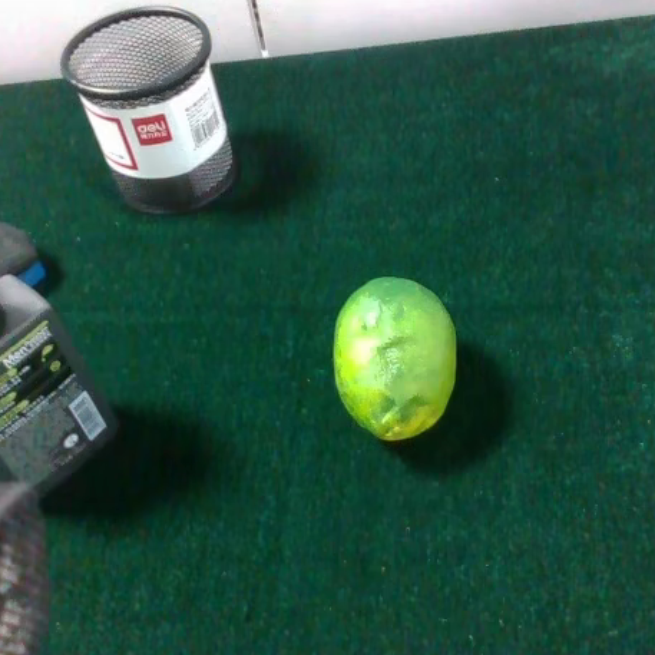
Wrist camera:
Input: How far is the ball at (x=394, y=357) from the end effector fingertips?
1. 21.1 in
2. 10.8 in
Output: 2. 10.8 in
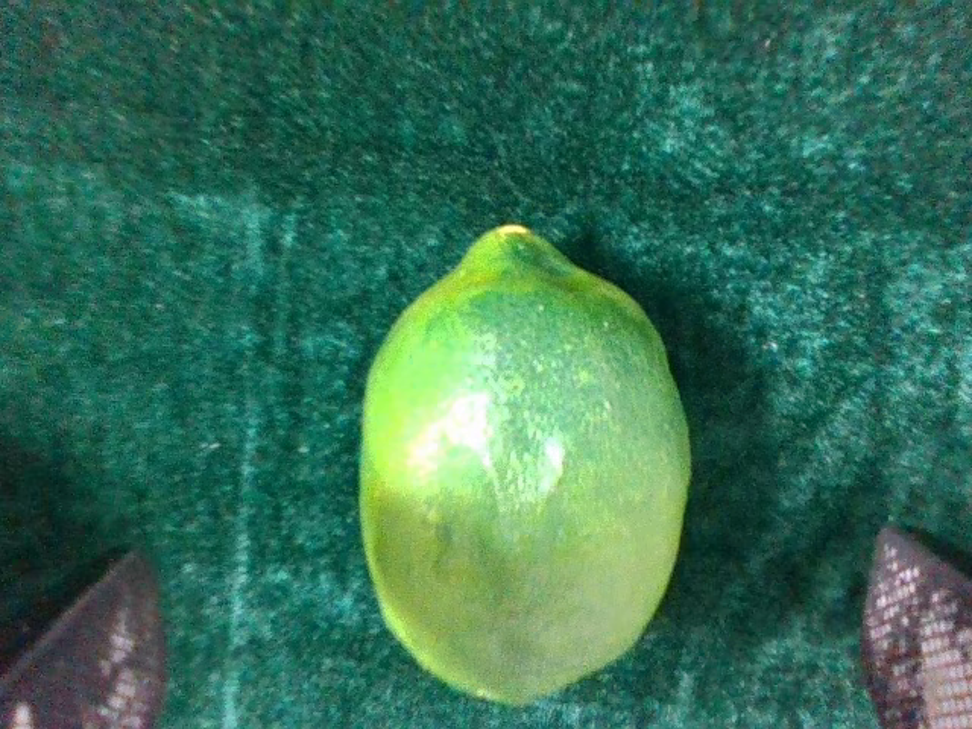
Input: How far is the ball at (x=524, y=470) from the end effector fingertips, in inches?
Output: 1.2 in
